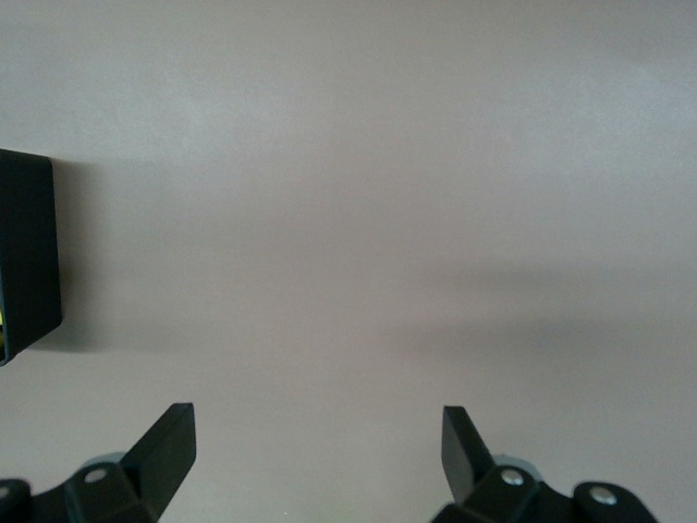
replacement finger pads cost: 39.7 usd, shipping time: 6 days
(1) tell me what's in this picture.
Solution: two black gripper fingers reach in from the bottom over a plain pale grey surface, with part of a black box-like object at the left edge.
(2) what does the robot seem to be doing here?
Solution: it's hard to say, but the open gripper may be moving over the surface toward or away from the black object.
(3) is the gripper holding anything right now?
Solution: no, there's nothing between its fingers.
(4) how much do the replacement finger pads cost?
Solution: they cost 39.7 usd.
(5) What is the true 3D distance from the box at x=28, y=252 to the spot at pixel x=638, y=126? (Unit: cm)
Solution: 72.9
